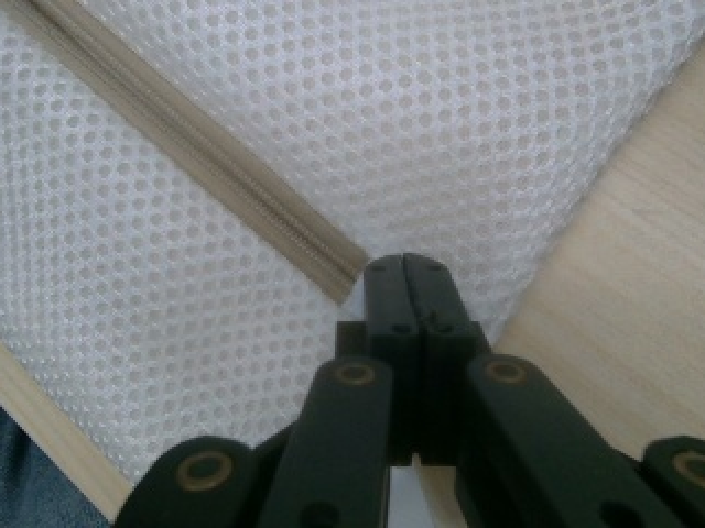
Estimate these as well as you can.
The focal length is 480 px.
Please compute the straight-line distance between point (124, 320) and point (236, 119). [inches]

~2.2 inches

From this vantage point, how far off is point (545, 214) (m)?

~0.105 metres

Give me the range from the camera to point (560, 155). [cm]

~10.5 centimetres

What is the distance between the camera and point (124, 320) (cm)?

~10.6 centimetres

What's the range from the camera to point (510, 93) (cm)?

~10.7 centimetres

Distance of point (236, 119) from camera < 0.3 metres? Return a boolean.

True

